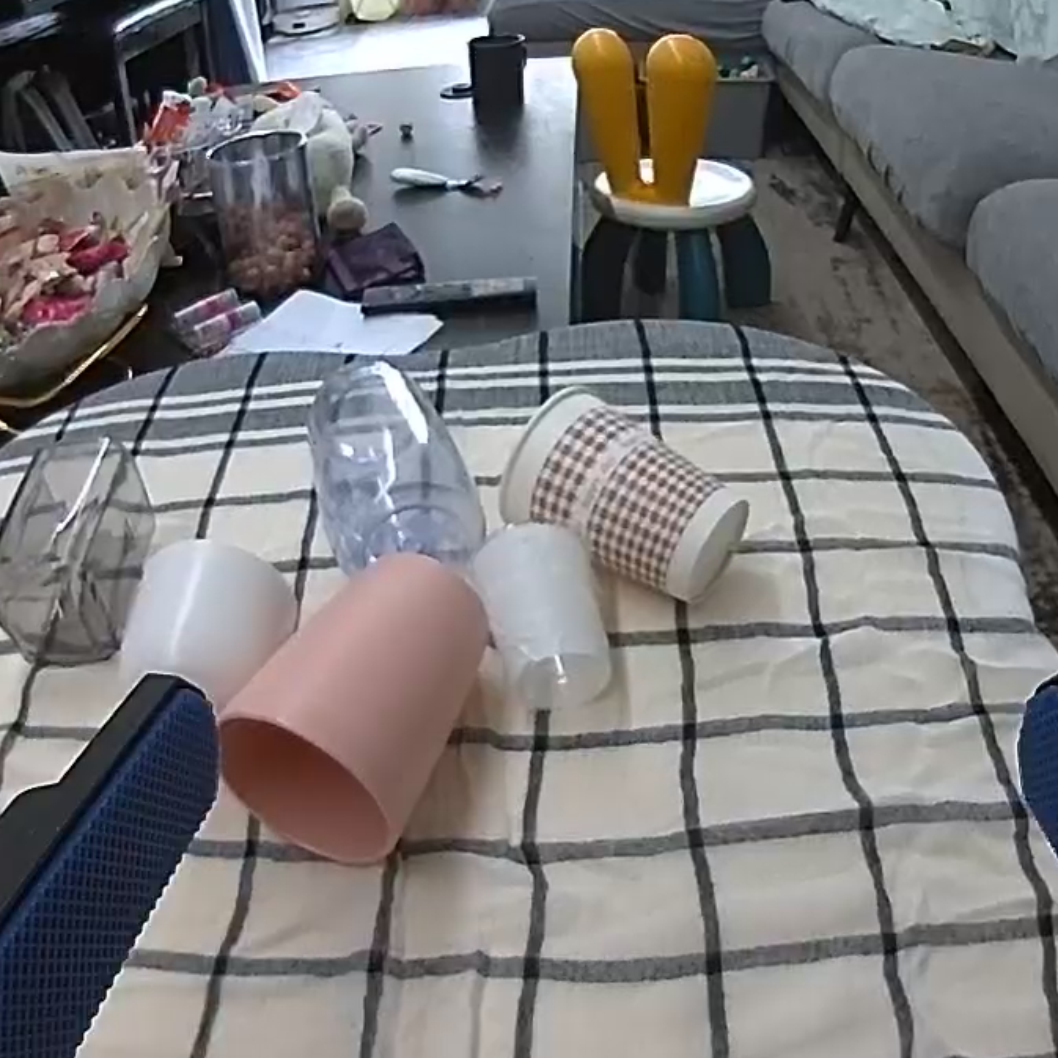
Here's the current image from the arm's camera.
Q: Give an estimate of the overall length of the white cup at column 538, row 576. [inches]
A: 3.0 inches.
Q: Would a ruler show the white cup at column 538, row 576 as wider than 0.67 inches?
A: Yes.
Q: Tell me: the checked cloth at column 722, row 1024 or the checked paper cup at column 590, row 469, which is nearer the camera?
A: The checked cloth.
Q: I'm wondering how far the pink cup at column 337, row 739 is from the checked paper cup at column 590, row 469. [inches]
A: 6.6 inches.
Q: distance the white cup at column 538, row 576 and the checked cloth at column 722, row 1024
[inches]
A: 7.2 inches.
